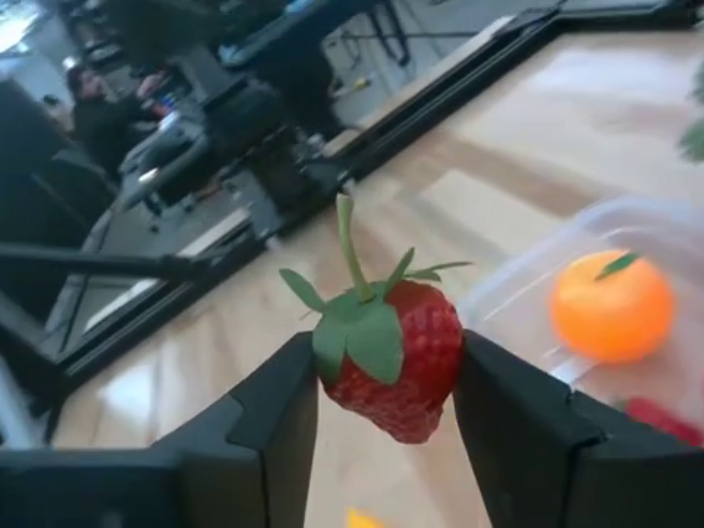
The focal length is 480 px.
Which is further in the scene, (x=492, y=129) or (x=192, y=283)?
(x=192, y=283)

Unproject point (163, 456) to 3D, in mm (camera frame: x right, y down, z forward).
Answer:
(-14, 14, 35)

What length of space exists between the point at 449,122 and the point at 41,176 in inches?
180.81

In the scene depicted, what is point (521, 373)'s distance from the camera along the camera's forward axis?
0.269 feet

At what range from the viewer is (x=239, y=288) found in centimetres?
51.8

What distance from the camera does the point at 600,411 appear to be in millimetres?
68

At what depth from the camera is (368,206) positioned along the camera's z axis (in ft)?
1.639

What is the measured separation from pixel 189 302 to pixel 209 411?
0.510 meters

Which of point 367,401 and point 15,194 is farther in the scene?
point 15,194

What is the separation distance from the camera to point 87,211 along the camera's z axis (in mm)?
4377

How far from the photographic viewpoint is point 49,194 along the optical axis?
161.59 inches

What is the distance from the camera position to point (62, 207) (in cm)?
417.6

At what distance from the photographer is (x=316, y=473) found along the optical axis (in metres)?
0.287

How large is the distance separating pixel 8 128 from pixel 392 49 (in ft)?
13.328

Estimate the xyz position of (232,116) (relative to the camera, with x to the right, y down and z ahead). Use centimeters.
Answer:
(-12.1, -14.9, 47.9)

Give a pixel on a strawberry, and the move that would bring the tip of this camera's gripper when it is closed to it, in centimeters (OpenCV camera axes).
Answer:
(395, 357), offset (0.0, -0.2, -2.2)

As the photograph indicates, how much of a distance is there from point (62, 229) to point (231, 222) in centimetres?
419.3
